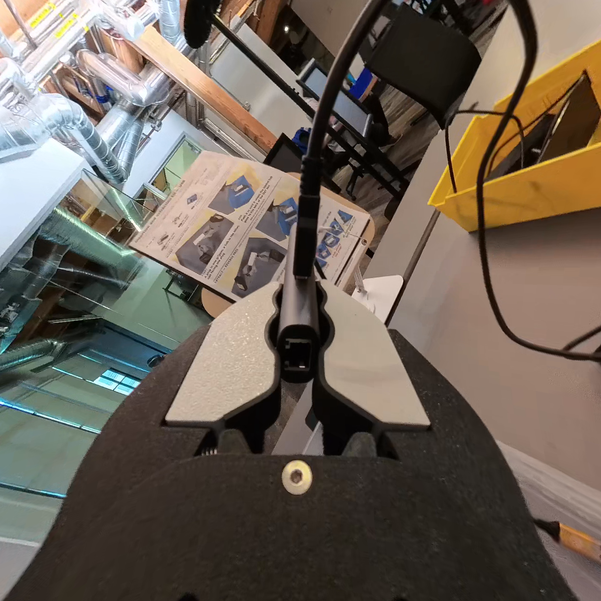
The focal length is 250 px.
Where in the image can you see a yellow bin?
(533, 162)

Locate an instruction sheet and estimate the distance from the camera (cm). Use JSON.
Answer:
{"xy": [247, 224], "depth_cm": 49.7}

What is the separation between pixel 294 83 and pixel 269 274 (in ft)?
20.30

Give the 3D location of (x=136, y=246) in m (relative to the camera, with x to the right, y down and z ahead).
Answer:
(-0.345, -0.113, 0.530)

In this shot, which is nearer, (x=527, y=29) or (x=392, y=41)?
(x=527, y=29)

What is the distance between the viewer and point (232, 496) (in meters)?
0.05

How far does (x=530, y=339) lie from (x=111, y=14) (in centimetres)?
343.7

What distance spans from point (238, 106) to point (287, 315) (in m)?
3.42

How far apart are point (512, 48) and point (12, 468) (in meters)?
5.38

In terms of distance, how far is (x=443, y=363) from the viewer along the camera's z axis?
0.38m

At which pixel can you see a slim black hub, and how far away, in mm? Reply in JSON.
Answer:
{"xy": [297, 312], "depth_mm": 88}

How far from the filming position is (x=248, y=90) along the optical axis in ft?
15.34

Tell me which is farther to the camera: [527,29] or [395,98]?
[395,98]

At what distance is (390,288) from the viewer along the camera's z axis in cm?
57.8

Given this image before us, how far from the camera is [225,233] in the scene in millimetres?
494

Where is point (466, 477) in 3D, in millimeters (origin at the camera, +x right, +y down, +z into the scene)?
(35, 37, 53)

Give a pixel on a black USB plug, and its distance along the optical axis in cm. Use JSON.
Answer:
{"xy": [304, 240], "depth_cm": 9.6}

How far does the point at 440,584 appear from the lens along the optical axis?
38 mm

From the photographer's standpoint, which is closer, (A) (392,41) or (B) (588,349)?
(B) (588,349)

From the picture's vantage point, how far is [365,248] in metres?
0.49

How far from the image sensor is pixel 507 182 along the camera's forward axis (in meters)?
0.34
